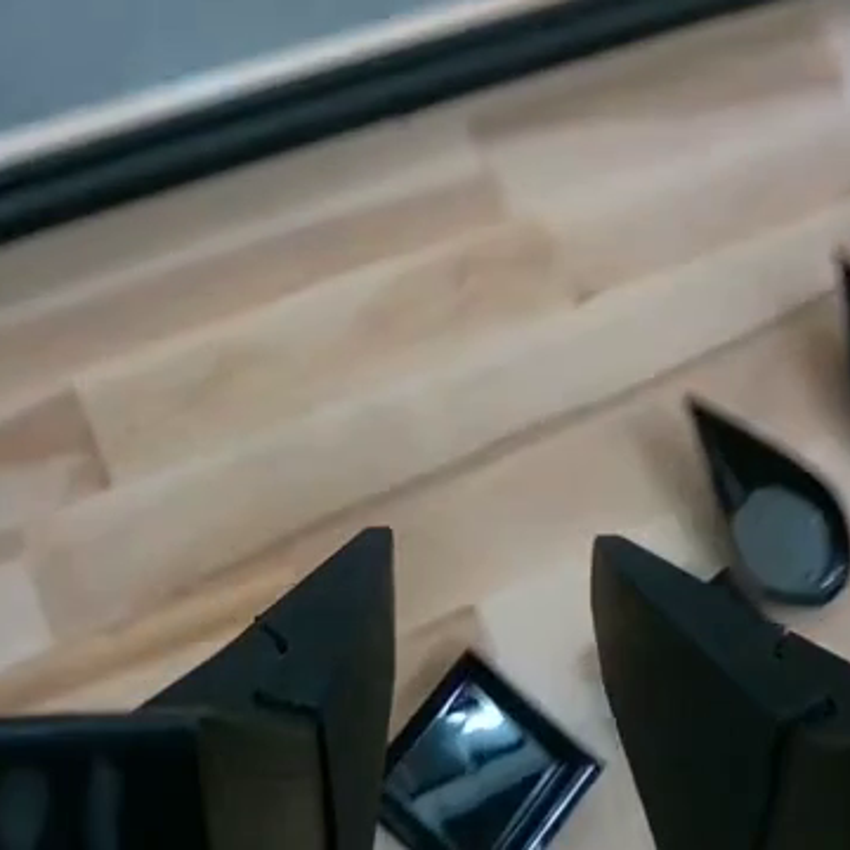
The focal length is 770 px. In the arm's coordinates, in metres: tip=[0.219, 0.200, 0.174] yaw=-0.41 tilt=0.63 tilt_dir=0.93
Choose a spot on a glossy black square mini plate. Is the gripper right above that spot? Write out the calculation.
Glossy black square mini plate: pixel (478, 756)
Spot straight below the gripper: (386, 608)
Offset right in the image ≈ 0.031 m
Offset up in the image ≈ -0.049 m
Image right, in the arm's axes = (cos(yaw), sin(yaw)) = (cos(-0.41), sin(-0.41)) = (0.917, -0.399)
Image up, in the arm's axes = (-sin(yaw), cos(yaw)) = (0.399, 0.917)
Move = offset right × image right + offset up × image up = 0.031 × (0.917, -0.399) + (-0.049) × (0.399, 0.917) = (0.009, -0.057) m
Target = tip + move = (0.219, 0.200) + (0.009, -0.057) = (0.228, 0.143) m
Length of the move = √(0.009² + (-0.057)²) = 0.058 m
Lined up (within 0.02 m)? 0.058 ≥ 0.02, so no
